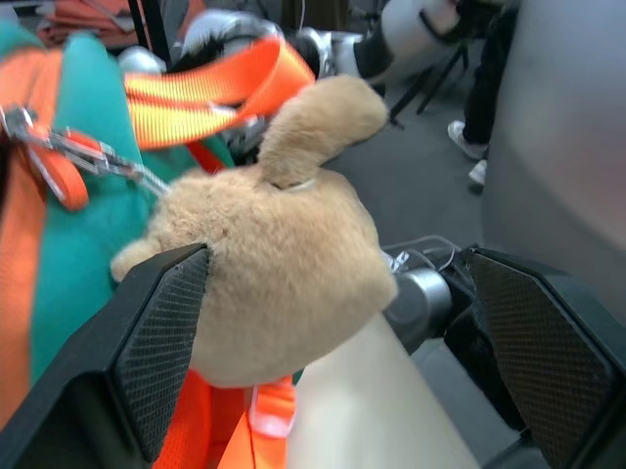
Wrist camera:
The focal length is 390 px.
How much distance separates the camera from pixel [90, 254]?
Answer: 10.1 cm
How much distance separates the camera from pixel [13, 336]?
Answer: 8.8 cm
How much distance separates the camera from pixel [119, 193]?
Answer: 10.9 cm
How much distance separates the camera from pixel [79, 168]?
Answer: 10.4 cm
How much distance separates the camera from pixel [212, 264]?
Answer: 10.6 cm
How much distance separates the camera from pixel [430, 299]?
Answer: 42.9 cm
the camera and pixel [146, 411] more than 10 cm apart? Reply YES or NO.
Answer: NO
